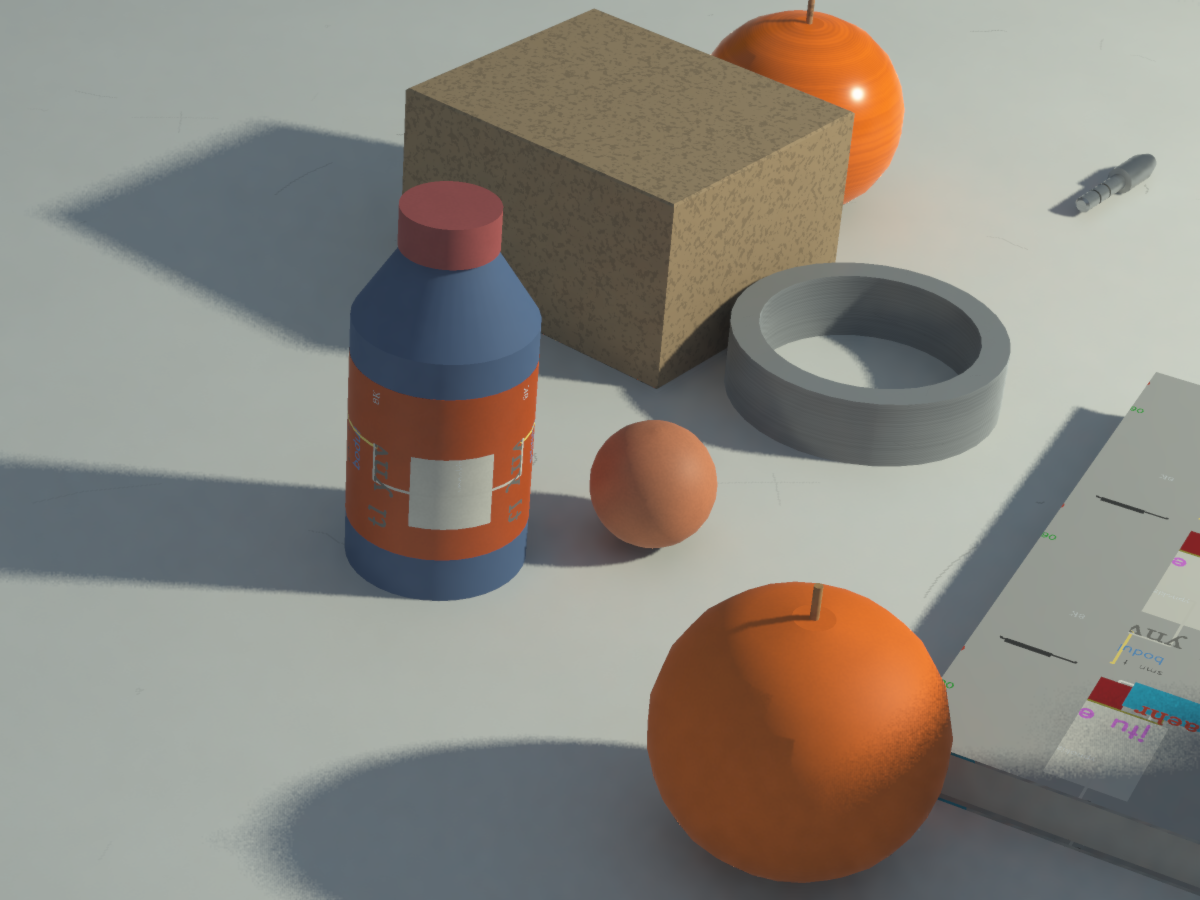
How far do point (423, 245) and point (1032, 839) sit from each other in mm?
238

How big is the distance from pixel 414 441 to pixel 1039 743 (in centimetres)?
19.8

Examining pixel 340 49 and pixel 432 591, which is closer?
pixel 432 591

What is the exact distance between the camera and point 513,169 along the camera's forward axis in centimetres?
95.9

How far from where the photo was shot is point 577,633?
83.5cm

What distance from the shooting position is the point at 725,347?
98.0 cm

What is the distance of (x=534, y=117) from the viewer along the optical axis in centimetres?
96.5

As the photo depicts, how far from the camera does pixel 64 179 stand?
1.055 m

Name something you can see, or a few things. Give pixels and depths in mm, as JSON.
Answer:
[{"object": "box", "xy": [635, 182], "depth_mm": 929}]

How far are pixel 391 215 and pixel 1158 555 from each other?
1.100 feet

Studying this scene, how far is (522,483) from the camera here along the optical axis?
0.840 metres

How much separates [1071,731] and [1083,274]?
1.002 feet

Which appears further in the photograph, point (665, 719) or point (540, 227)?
point (540, 227)

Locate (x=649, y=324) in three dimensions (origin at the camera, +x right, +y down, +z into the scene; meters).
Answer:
(0.017, -0.042, 0.945)

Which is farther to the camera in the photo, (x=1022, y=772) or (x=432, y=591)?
(x=432, y=591)

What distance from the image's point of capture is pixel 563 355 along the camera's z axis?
97.1 centimetres

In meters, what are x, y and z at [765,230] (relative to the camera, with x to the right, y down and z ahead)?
(0.057, -0.076, 0.970)

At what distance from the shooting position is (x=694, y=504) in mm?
855
